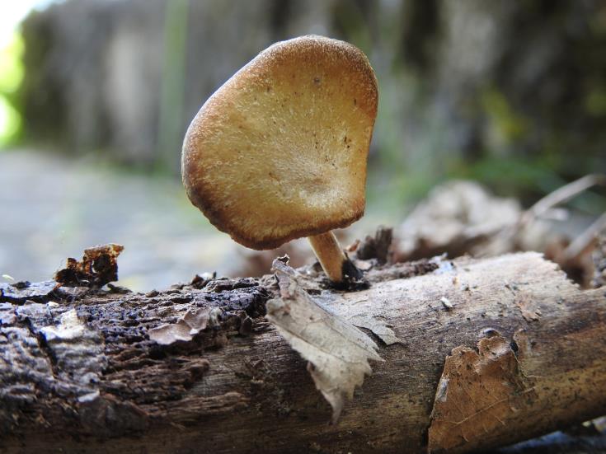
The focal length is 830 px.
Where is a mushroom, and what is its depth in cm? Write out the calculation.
Location: (285, 149)
Opposite edges: (253, 248), (325, 38)
Size in pixels = √((325 - 253)² + (248 - 38)²) = 222 px
Physical size ≈ 3.3 cm
Depth = focal length · physical size / size in pixels = 830 · 3.3 / 222 = 12.3 cm
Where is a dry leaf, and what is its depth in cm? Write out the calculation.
Location: (321, 340)
Opposite edges: (273, 266), (354, 388)
Size in pixels = √((354 - 273)² + (388 - 266)²) = 146 px
Physical size ≈ 2.1 cm
Depth = focal length · physical size / size in pixels = 830 · 2.1 / 146 = 11.9 cm
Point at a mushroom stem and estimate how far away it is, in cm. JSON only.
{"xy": [333, 257], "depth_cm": 13.7}
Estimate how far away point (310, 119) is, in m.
0.125
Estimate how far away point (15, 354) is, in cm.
11.2
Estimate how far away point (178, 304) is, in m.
0.125
